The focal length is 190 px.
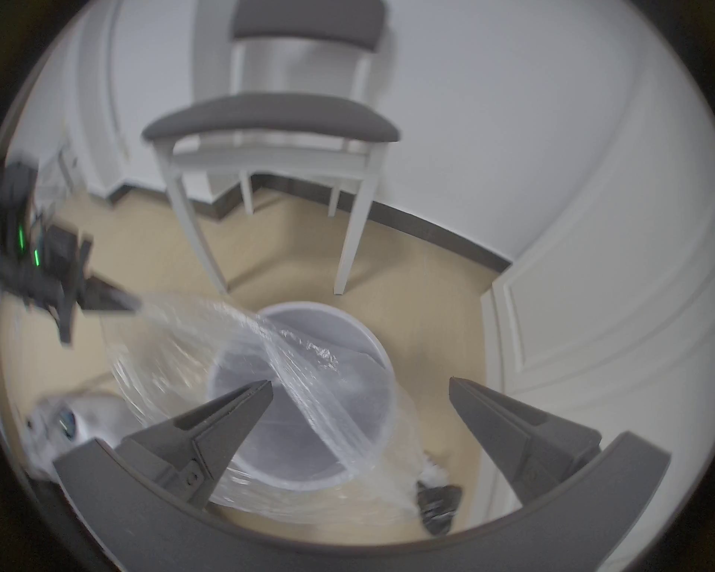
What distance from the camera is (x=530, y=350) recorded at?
38.3 cm

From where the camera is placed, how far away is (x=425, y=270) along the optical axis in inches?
27.91

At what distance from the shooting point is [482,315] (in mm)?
649

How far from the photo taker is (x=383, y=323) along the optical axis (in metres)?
0.54

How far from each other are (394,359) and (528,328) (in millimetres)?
385

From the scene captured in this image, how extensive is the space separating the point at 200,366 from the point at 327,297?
377 mm

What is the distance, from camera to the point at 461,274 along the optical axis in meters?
0.75

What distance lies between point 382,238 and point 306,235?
0.30 m

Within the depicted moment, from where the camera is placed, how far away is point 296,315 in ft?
0.85

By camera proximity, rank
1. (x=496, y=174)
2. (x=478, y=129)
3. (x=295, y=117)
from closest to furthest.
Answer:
(x=295, y=117), (x=478, y=129), (x=496, y=174)

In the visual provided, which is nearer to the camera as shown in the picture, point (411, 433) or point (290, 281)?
point (411, 433)

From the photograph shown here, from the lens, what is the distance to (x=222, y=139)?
0.577ft

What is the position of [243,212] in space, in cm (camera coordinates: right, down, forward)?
(-45.9, -30.2, 67.5)

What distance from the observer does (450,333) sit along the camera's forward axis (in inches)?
22.63

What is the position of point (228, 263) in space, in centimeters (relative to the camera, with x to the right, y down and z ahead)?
(-40.3, -7.5, 53.2)

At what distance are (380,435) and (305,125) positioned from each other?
380 mm

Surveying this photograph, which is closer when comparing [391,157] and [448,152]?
[448,152]

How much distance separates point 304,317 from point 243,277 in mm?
371

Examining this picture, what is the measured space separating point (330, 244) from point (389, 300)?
11.13 inches

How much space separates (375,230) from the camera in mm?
774

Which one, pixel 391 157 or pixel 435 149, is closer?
pixel 435 149

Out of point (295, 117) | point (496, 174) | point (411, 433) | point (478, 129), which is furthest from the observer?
point (496, 174)

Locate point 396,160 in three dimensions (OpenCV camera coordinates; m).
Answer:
(0.137, -0.443, 0.593)
